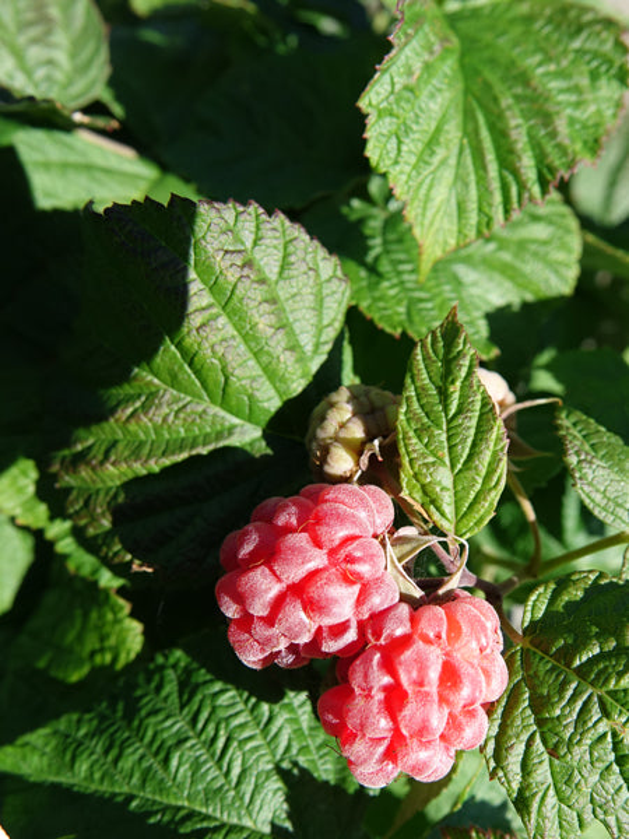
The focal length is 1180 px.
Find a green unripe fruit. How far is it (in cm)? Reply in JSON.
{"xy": [348, 429], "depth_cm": 13.0}
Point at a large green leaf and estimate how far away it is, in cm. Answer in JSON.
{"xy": [193, 341], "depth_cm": 13.9}
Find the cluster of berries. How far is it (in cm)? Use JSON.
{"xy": [365, 627], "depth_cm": 11.8}
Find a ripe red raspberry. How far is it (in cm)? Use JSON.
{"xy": [417, 688], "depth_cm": 11.3}
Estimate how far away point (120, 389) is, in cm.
14.4
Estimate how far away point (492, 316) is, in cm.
16.7
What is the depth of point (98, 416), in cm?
14.5
